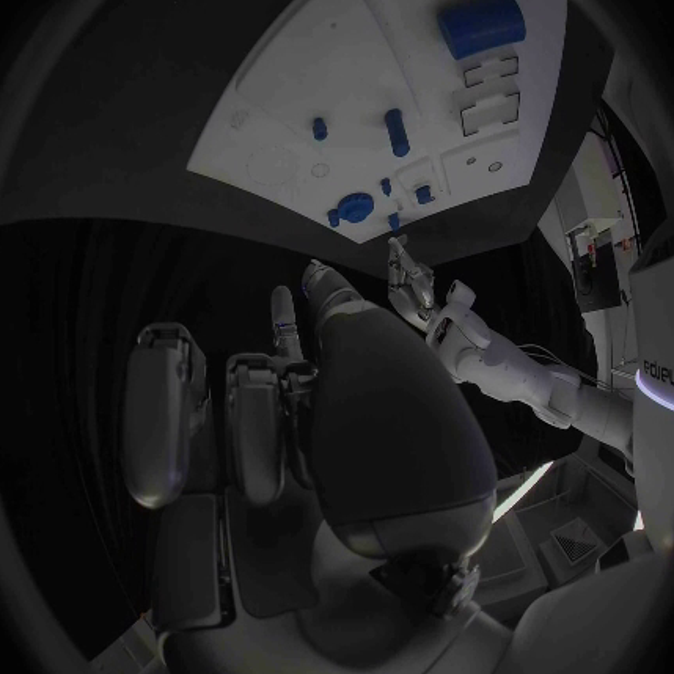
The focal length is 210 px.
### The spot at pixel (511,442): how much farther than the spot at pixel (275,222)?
0.585 m

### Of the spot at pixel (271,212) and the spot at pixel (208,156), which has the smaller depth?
the spot at pixel (208,156)

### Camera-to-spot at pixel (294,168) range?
0.229 m

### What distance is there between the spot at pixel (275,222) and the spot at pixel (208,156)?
0.181 m

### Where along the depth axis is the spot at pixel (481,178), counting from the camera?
0.256 m

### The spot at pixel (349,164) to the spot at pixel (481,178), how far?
0.220 m

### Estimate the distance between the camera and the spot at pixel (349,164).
0.236 m

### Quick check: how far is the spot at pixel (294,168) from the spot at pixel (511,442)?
1.453 m

